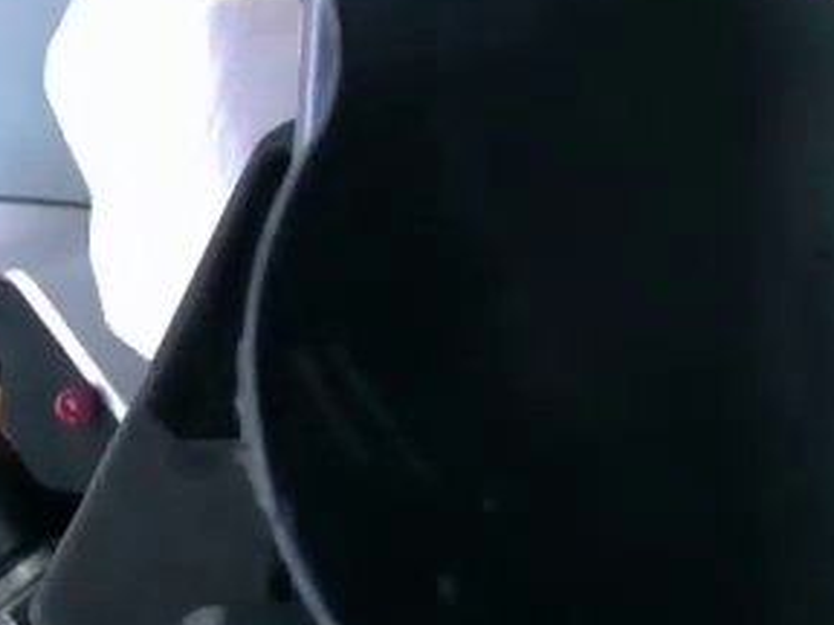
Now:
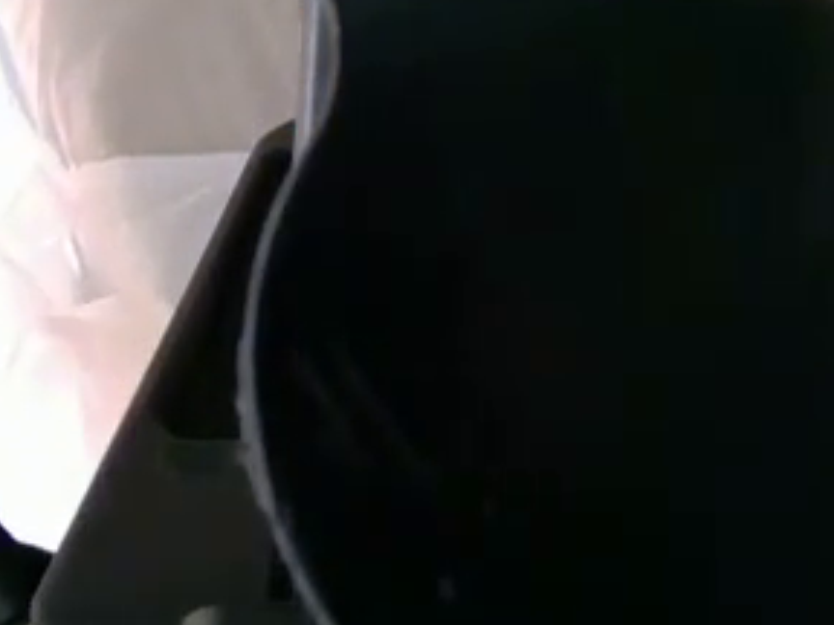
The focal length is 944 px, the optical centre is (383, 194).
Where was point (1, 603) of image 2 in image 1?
[8, 534]
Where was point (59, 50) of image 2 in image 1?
[229, 119]
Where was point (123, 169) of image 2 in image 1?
hidden
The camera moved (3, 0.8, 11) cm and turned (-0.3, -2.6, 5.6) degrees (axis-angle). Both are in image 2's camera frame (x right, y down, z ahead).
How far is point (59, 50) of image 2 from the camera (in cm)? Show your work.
Match in image 1: (229, 119)
Lens distortion: small
With the camera's turn undone = (229, 119) rotated by (0.3, 2.6, -5.6) degrees = (266, 128)
Shift in x = 266 - 59 = 207 px
Pixels from centre = 266 - 383 = -117 px
Depth = (focal length * move right - pixels from centre * move ahead) / shift = (944 * 3 - (-117) * 11) / 207 = (2832 - (-1287)) / 207 = 4119 / 207 = 19.9 cm
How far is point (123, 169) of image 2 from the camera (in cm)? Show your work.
Match in image 1: hidden, so can't triangulate
Depth by eye ≈ 19.1 cm
